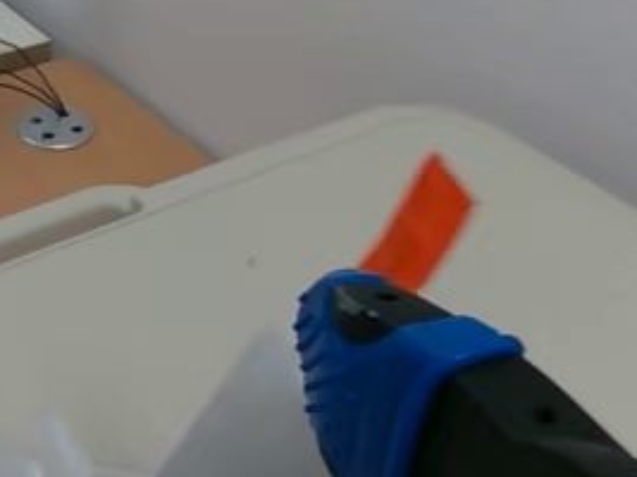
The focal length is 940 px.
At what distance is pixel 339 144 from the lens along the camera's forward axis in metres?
0.533

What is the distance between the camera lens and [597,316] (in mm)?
453

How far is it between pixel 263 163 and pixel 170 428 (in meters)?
0.189

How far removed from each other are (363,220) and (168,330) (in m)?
0.130

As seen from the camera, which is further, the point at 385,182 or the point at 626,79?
the point at 626,79

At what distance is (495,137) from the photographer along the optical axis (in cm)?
56.6

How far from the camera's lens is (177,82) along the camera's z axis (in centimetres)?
89.9

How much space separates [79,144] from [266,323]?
0.530 m

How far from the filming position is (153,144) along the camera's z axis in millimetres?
903

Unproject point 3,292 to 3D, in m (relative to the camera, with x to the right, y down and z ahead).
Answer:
(-0.137, 0.023, 0.394)

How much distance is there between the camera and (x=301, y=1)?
0.747 meters

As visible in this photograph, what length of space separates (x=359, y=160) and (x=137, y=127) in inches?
17.77

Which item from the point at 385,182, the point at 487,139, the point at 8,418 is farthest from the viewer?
the point at 487,139

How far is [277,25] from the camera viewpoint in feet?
2.541

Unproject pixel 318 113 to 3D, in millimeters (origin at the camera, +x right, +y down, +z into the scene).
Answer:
(-2, -102, 778)

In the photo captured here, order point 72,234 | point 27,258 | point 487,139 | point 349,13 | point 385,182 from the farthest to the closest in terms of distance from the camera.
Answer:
1. point 349,13
2. point 487,139
3. point 385,182
4. point 72,234
5. point 27,258

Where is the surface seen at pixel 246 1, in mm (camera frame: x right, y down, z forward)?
(-61, -198, 790)

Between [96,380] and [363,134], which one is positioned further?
[363,134]

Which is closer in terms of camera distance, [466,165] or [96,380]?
[96,380]

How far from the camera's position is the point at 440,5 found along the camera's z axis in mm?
659

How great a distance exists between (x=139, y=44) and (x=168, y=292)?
562 millimetres

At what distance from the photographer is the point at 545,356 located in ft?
1.392

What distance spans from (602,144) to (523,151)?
79 millimetres
